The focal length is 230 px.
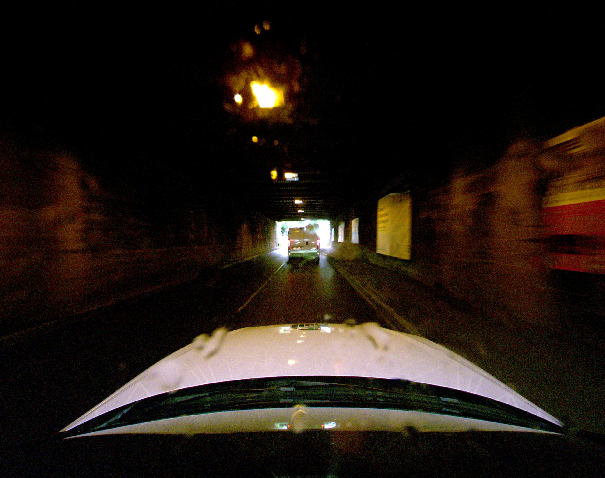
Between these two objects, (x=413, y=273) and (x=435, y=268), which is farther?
(x=413, y=273)

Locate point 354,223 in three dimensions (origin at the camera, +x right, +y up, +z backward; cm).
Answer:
(352, 102, -1666)

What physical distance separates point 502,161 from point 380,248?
22.2 ft

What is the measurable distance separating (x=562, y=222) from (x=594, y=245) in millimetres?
459

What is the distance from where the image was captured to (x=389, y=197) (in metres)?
9.37

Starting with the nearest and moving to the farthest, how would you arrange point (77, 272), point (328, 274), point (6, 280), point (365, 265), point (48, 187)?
1. point (6, 280)
2. point (48, 187)
3. point (77, 272)
4. point (328, 274)
5. point (365, 265)

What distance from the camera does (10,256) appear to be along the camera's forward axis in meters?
3.96

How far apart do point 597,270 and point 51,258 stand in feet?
28.8

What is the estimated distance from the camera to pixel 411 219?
7427mm

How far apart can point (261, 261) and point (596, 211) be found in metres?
14.2

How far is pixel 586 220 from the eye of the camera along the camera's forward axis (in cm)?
276

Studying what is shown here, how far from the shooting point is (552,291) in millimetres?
3116

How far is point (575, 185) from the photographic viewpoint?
2.87 metres

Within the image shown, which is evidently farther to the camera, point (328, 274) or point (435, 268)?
point (328, 274)

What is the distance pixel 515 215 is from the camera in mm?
3698

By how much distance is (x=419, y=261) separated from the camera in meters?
6.85

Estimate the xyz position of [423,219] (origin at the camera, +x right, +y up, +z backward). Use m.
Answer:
(3.46, 0.53, -6.72)

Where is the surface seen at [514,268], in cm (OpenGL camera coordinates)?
(342, -50, -372)

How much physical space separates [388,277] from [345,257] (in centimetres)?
788

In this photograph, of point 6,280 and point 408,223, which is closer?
point 6,280

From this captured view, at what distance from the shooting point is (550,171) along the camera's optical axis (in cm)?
318

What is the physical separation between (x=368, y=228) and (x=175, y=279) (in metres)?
9.70

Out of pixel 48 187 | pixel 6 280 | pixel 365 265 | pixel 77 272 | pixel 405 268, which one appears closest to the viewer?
pixel 6 280
